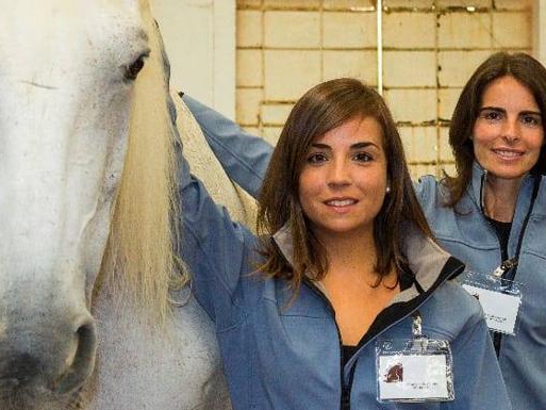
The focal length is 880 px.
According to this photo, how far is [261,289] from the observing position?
150cm

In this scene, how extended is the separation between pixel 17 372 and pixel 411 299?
658 mm

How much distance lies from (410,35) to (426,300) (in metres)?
5.06

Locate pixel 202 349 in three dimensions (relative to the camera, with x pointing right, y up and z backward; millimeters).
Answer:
(-117, -241, -1461)

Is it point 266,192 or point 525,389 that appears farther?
point 525,389

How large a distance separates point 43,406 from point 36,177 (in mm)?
298

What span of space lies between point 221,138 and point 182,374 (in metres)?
0.70

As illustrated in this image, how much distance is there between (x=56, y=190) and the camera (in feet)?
3.55

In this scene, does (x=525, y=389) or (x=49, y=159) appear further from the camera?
(x=525, y=389)

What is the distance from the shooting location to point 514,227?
194 centimetres

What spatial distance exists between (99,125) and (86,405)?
467 mm

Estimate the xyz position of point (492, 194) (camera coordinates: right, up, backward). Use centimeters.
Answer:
(51, 2, -203)

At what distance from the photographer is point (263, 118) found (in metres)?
6.12

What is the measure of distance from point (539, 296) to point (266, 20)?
4580 mm

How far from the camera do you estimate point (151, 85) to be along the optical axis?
1.36 meters

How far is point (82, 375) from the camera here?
44.8 inches

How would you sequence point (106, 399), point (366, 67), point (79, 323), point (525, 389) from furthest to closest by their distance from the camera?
1. point (366, 67)
2. point (525, 389)
3. point (106, 399)
4. point (79, 323)

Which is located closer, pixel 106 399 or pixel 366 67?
pixel 106 399

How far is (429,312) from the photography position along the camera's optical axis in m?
1.48

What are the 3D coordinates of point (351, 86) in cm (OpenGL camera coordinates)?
(14, 21, -157)

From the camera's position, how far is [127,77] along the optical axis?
123cm

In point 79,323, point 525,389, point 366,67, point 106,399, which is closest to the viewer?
point 79,323

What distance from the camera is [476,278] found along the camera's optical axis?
1.92 meters
